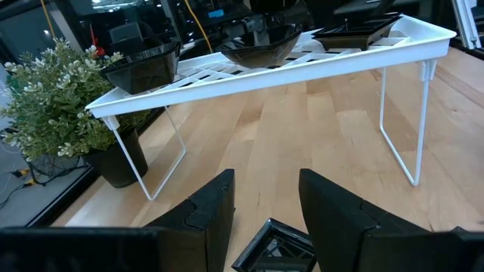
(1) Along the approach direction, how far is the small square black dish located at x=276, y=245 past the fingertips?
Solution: 9.0 cm
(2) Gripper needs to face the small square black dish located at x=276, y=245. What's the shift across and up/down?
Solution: 2.1 cm to the right, then 12.3 cm down
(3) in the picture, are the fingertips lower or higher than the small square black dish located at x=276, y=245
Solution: higher
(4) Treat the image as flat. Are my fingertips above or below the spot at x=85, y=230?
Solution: above
